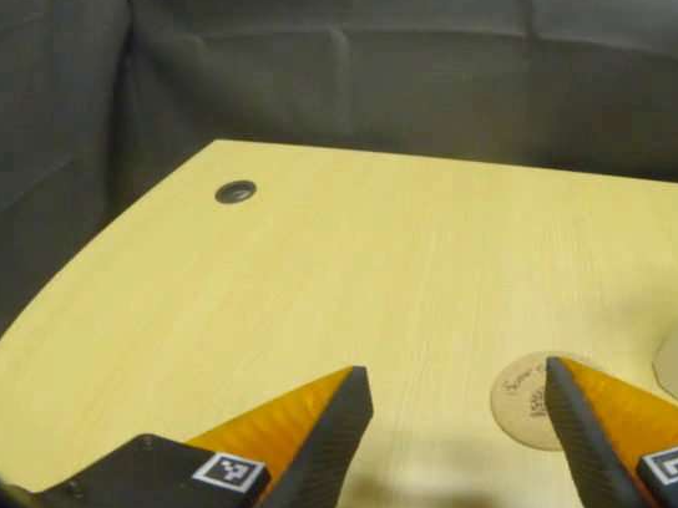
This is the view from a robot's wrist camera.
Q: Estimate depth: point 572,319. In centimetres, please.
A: Depth: 29.8 cm.
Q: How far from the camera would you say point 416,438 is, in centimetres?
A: It's roughly 24.5 cm from the lens.
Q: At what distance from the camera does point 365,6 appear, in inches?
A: Close to 21.0 in.
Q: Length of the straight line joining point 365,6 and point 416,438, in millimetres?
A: I'd say 661 mm.
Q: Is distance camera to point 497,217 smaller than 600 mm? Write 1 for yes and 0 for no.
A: 1
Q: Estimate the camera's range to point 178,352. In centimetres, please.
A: Roughly 32.7 cm from the viewpoint.
